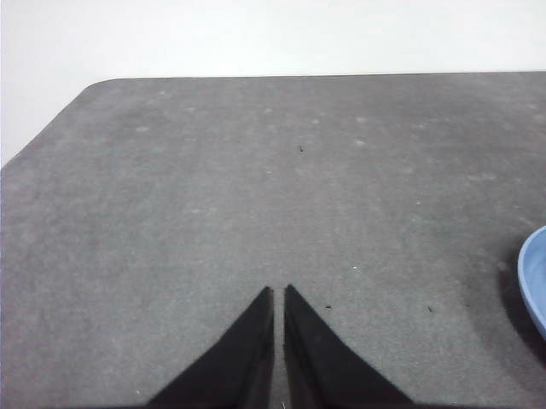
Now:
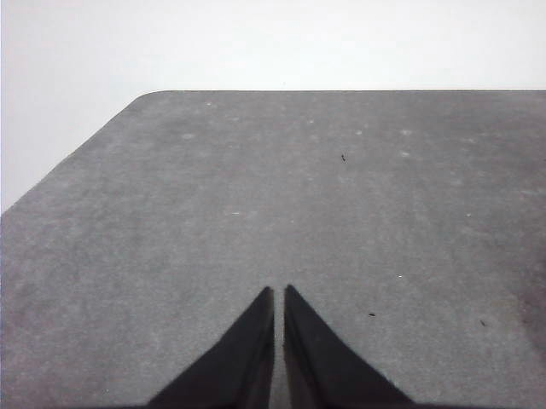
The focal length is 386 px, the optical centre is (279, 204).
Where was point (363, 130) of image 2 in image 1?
[320, 119]
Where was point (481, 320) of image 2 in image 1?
[428, 306]
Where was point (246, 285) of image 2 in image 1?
[208, 286]
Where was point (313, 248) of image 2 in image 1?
[272, 244]
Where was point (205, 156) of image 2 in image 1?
[161, 150]
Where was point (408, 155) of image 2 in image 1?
[362, 144]
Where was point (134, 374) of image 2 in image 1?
[97, 384]
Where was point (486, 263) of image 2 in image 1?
[433, 250]
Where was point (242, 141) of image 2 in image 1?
[199, 133]
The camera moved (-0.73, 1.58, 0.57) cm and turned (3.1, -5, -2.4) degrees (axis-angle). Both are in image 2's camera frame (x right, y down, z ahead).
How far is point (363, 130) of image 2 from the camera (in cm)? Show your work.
In image 1: (320, 119)
Lens distortion: small
Without the rotation = (320, 119) rotated by (-3.1, 5, 2.4) degrees = (357, 142)
Parallax in y = 142 - 130 = 12 px
Pixels from centre = 142 - 204 = -62 px
Depth = (focal length · move down - pixels from centre · move ahead) / parallax = (386 · 1.58 - (-62) · 0.57) / 12 = (609.88 - (-35.34)) / 12 = 645.22 / 12 = 53.8 cm
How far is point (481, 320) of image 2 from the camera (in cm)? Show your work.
In image 1: (428, 306)
Lens distortion: small
Without the rotation = (428, 306) rotated by (-3.1, 5, 2.4) degrees = (466, 340)
Parallax in y = 340 - 320 = 20 px
Pixels from centre = 340 - 204 = 136 px
Depth = (focal length · move down - pixels from centre · move ahead) / parallax = (386 · 1.58 - 136 · 0.57) / 20 = (609.88 - 77.52) / 20 = 532.36 / 20 = 26.6 cm
